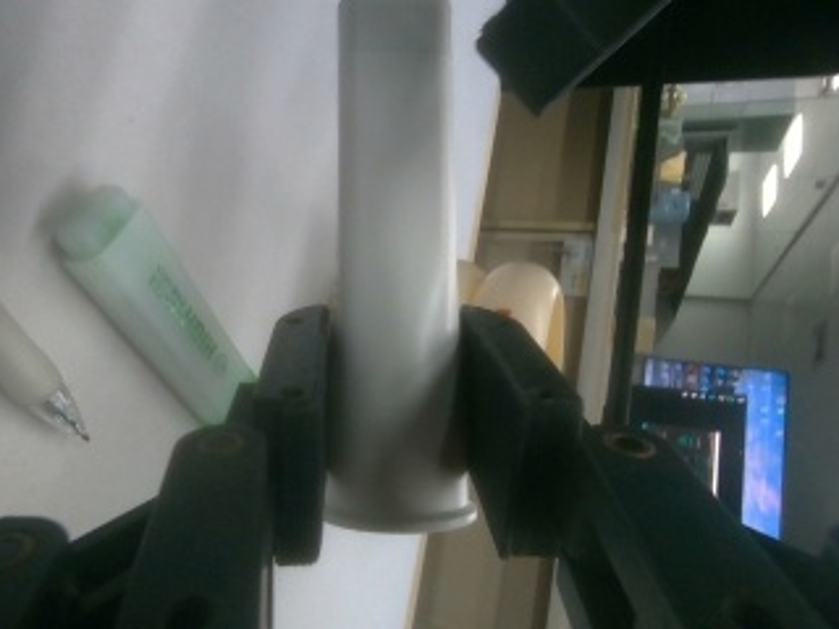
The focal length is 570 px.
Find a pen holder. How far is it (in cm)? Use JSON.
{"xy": [121, 263], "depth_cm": 14.2}
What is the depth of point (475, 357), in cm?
7.9
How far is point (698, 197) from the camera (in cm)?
358.8
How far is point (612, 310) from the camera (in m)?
1.385
